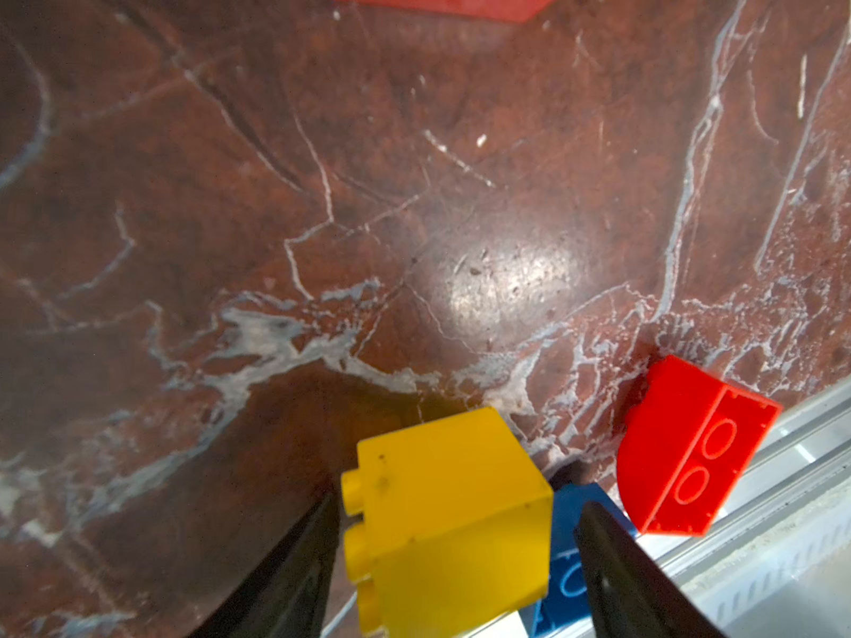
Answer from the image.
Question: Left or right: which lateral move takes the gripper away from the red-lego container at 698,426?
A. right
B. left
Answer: B. left

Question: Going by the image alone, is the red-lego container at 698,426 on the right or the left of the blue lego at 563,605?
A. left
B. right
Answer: B. right

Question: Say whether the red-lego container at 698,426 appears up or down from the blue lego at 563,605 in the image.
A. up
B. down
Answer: A. up

